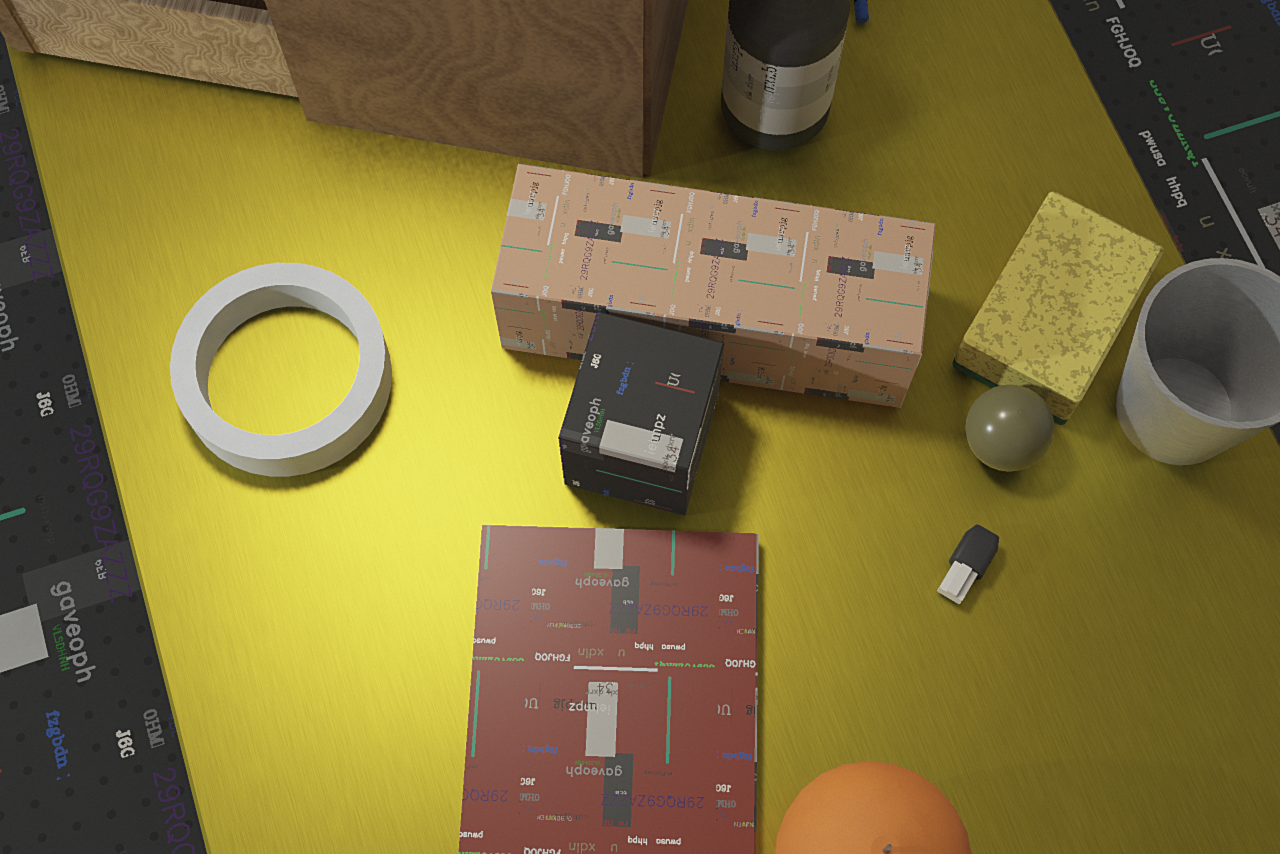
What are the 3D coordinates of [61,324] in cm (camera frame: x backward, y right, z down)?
(-170.9, -59.6, -10.6)

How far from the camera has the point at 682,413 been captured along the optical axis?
716mm

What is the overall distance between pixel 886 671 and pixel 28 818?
42.06 inches

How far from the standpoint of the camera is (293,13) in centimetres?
75.2

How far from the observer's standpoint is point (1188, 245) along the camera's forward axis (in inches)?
68.65

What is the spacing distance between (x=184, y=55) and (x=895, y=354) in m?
0.383

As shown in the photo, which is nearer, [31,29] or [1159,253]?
[1159,253]

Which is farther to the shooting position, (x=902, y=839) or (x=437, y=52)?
(x=437, y=52)

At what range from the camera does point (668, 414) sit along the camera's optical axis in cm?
71.6

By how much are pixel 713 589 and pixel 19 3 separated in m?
0.442

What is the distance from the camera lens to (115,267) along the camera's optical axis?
2.663 ft

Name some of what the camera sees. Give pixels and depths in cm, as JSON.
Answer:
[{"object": "plug", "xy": [969, 562], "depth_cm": 74.6}, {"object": "box", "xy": [718, 280], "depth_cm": 73.8}]

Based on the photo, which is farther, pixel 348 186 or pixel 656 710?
pixel 348 186

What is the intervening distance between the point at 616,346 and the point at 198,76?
28.1 cm

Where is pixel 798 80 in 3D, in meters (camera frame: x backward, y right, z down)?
(-0.777, 0.074, -0.162)

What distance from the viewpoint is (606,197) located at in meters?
0.753

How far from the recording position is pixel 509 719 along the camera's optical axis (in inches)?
28.38

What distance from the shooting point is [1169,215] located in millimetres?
1756
